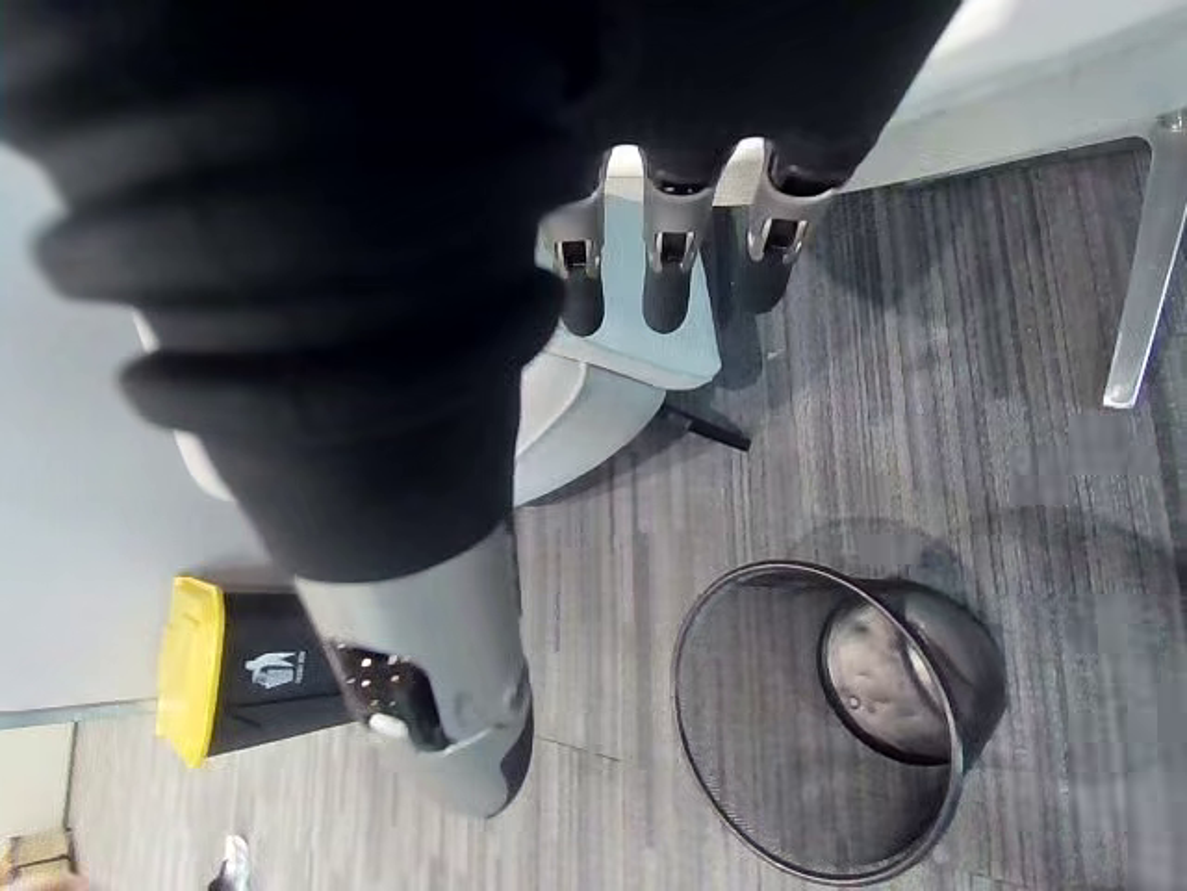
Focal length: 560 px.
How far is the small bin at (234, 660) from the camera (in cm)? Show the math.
Actual size ≈ 34.7 cm
Edges: (212, 583), (258, 743)
Apparent size = √((258 - 212)² + (743 - 583)²) = 166 px
Distance from the camera = focal length · actual size / apparent size = 560 · 34.7 / 166 = 117.1 cm
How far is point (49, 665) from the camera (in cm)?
118.9
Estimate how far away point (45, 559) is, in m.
1.223
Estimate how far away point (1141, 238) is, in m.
0.464
